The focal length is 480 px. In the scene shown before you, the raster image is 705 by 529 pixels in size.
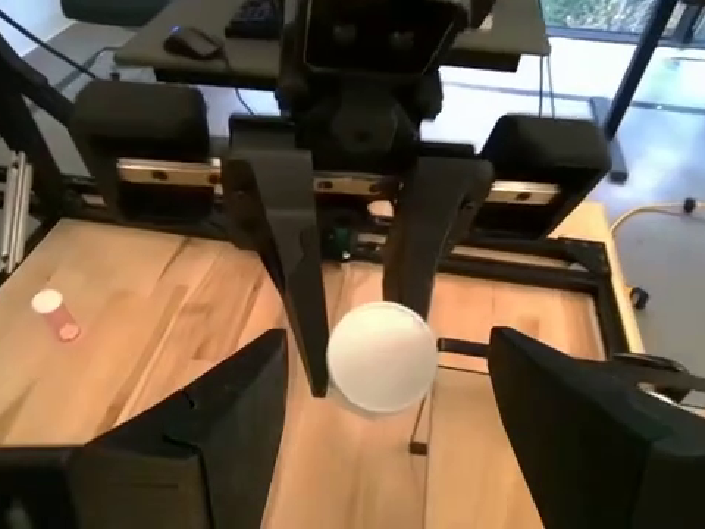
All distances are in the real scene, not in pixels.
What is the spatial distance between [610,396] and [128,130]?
5.75 inches

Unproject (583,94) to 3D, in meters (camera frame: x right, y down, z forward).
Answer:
(1.313, -0.964, 2.682)

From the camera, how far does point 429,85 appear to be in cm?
17.5

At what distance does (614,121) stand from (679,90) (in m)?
0.779

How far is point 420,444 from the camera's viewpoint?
1.493ft

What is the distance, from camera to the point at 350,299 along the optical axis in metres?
0.578

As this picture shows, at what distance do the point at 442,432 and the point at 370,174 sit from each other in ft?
0.678

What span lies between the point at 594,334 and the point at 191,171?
20.56 inches

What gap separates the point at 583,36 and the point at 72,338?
3578mm

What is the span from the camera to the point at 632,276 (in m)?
1.755

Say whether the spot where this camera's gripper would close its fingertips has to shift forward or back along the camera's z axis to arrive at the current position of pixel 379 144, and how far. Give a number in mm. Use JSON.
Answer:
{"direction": "forward", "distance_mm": 57}

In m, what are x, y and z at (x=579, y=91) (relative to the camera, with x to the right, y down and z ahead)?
(1.300, -0.990, 2.707)

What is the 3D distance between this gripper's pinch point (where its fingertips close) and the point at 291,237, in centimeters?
6.0

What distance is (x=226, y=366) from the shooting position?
83 mm

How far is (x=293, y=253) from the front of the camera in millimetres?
153

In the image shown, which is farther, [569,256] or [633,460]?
[569,256]

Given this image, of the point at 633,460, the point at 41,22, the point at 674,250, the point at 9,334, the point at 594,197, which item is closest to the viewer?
the point at 633,460

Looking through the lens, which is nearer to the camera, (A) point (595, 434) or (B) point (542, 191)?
(A) point (595, 434)

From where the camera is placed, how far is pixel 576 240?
62.7 cm

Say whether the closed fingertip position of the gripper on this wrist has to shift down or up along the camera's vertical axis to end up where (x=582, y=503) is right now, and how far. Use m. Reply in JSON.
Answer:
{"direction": "down", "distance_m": 0.018}

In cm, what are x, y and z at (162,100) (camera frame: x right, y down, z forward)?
(-6.1, -5.2, 15.0)

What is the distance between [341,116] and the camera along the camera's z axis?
16.6 cm

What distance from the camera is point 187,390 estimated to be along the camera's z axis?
0.242ft

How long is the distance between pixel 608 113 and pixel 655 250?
34.03 inches

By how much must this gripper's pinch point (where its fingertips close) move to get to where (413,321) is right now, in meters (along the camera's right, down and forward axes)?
(0.004, -0.005, 0.004)

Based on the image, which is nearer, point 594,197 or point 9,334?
point 9,334

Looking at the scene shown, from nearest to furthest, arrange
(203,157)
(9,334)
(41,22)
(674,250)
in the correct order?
(203,157)
(9,334)
(674,250)
(41,22)
